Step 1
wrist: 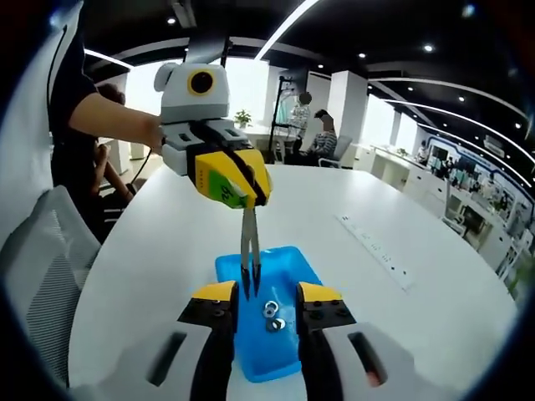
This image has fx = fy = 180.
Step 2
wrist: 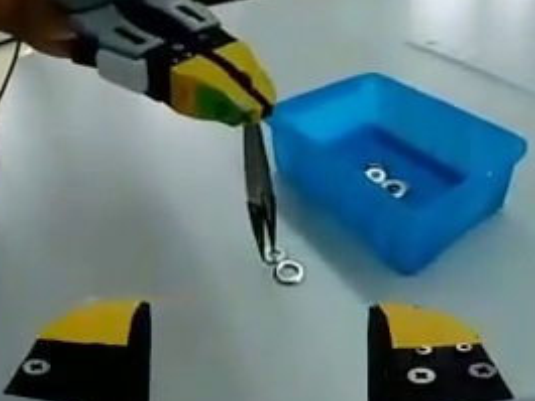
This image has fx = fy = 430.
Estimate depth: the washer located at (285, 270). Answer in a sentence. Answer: That's 0.263 m.
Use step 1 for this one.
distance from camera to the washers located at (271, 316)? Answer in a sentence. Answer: The camera is 0.196 m from the washers located at (271, 316).
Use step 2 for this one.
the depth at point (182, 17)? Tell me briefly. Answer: Approximately 0.233 m.
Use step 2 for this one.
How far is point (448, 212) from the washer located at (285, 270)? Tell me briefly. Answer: 0.104 m
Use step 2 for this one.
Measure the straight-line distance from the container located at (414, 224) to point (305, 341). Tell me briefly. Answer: About 0.084 m apart.
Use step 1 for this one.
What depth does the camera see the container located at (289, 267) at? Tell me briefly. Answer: 0.262 m, roughly.
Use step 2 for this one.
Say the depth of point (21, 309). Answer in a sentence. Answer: Its depth is about 0.243 m.
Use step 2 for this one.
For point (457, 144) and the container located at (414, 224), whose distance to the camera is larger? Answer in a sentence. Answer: Point (457, 144) is the farther one.
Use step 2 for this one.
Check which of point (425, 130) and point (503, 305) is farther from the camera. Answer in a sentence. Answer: That's point (425, 130).
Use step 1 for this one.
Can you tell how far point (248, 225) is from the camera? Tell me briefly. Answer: Maybe 0.114 m.
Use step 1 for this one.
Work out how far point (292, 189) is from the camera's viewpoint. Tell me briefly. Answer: About 0.583 m from the camera.
